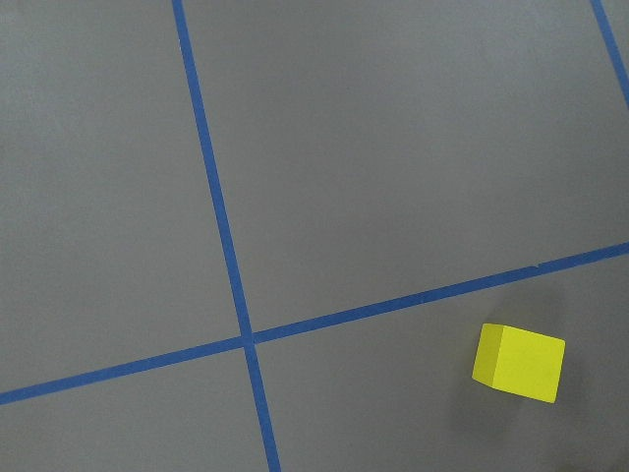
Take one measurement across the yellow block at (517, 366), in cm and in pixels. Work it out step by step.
Actual size ≈ 4.9 cm
Edge pixels: (511, 393), (526, 331)
Apparent size = sqrt((526 - 511)^2 + (393 - 331)^2) = 64 px
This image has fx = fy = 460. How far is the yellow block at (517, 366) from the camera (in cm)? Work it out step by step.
Distance = focal length * actual size / apparent size = 460 * 4.9 / 64 = 35.2 cm
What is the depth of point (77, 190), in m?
0.430
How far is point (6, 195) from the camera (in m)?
0.431
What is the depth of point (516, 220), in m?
0.419
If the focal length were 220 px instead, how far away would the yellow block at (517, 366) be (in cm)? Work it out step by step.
Distance = focal length * actual size / apparent size = 220 * 4.9 / 64 = 16.8 cm
